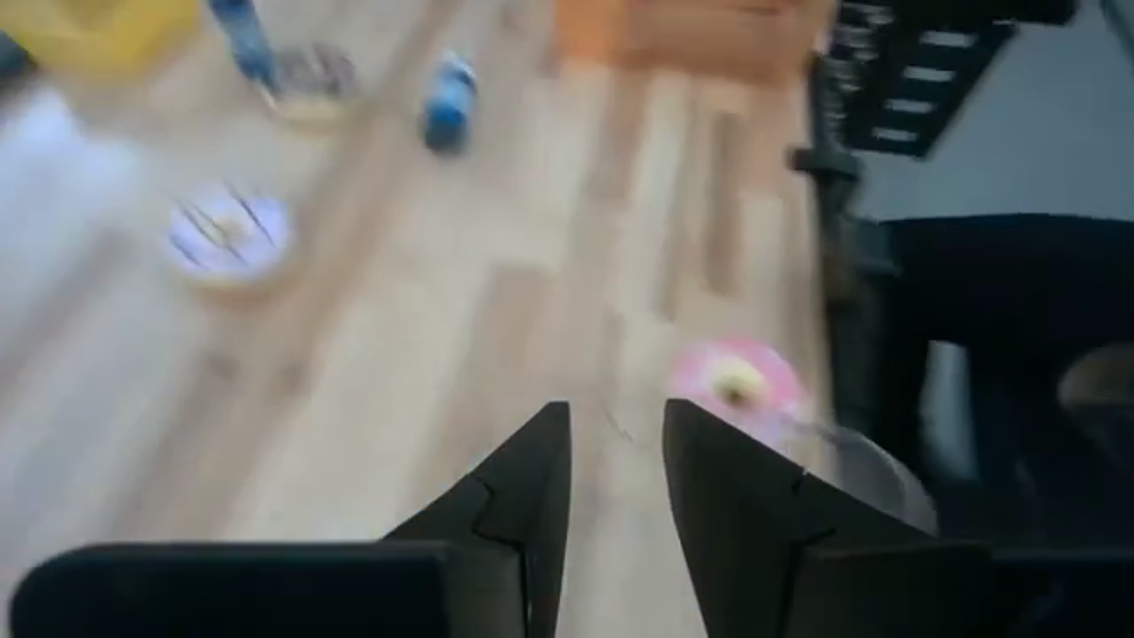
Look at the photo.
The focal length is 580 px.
To fit around the small bottle @ x=450, y=105, the fingers should spread 3.7 centimeters.
The small bottle @ x=450, y=105 has a depth from the camera of 46.0 centimeters.
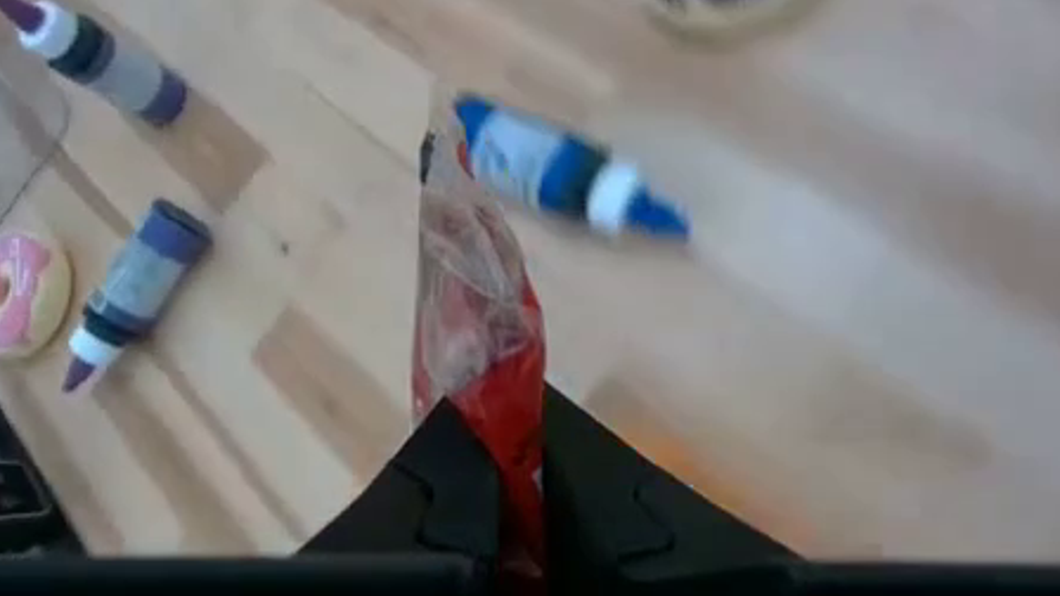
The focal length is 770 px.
The small bottle @ x=535, y=162 has a depth from the camera of 32.7 centimeters.
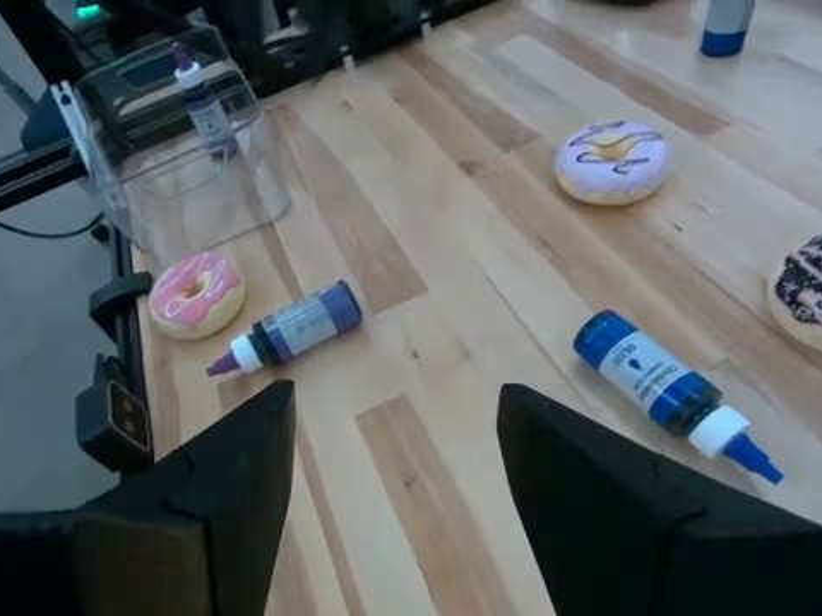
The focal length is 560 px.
The bottle @ x=660, y=384 has a depth from the camera of 30.0 centimeters.
